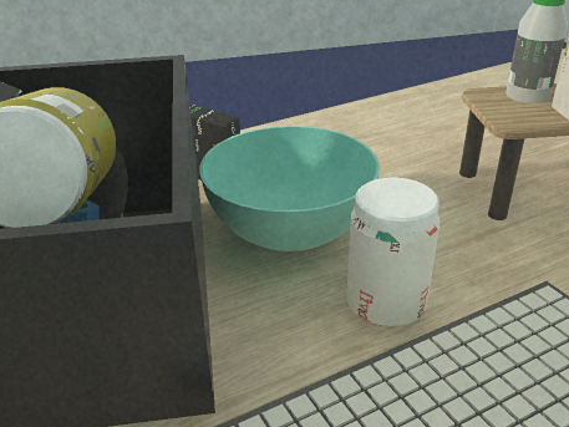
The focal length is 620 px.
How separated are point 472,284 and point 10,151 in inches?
15.99

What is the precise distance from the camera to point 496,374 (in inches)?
17.91

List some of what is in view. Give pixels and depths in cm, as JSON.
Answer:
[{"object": "bottle", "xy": [538, 46], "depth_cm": 62.9}, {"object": "jar", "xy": [392, 250], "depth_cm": 47.4}, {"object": "bowl", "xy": [286, 184], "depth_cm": 69.4}]

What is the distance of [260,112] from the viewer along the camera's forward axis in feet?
8.872

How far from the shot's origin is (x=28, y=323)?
14.92 inches

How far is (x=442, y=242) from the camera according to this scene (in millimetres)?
627

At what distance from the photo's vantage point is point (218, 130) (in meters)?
0.685

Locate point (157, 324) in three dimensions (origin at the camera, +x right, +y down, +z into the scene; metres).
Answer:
(-0.082, 0.072, 0.395)

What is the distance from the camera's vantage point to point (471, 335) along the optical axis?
19.27 inches

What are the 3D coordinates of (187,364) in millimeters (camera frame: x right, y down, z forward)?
(-67, 103, 418)

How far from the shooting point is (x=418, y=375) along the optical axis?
1.492ft

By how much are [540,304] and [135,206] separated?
42.0 cm

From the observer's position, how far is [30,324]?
0.380 metres

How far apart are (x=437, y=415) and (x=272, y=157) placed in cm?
35.8
